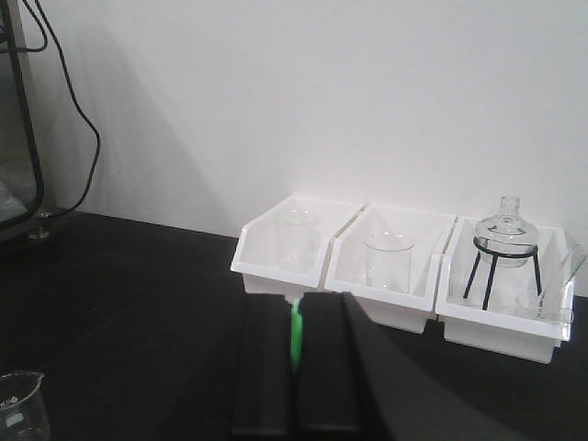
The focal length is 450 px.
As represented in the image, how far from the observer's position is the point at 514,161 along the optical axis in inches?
28.47

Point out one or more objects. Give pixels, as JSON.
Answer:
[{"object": "small clear glass beaker", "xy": [18, 404]}]

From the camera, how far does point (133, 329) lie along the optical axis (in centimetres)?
67.5

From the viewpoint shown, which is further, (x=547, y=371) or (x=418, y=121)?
(x=418, y=121)

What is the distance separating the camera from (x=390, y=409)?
0.070 m

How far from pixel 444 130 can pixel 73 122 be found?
2.833ft

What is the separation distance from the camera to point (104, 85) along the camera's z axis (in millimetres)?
1034

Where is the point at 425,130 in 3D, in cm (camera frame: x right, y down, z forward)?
(22.3, -12.7, 76.7)

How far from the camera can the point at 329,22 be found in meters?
0.782

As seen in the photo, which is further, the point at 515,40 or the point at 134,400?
the point at 515,40

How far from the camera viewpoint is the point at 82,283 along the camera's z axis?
81.5cm

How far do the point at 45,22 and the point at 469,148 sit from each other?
88.5 cm

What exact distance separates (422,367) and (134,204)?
785 millimetres

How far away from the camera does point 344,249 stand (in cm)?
69.0

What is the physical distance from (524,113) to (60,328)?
0.770 meters

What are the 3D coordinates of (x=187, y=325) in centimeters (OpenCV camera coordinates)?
(-15.7, 17.8, 68.0)

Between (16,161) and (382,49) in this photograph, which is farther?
(16,161)

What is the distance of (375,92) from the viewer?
2.570 ft
